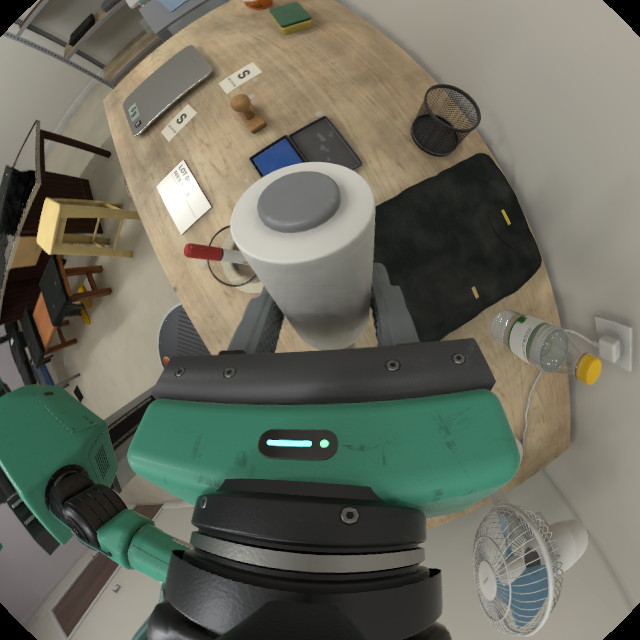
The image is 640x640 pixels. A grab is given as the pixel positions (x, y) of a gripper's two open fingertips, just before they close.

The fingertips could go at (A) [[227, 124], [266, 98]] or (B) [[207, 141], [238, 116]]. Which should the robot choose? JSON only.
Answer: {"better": "A", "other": "finger_hits_object"}

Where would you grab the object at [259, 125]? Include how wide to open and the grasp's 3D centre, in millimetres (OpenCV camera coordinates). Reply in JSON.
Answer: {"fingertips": [[231, 117], [258, 100]], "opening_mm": 51, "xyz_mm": [-118, -332, 296]}

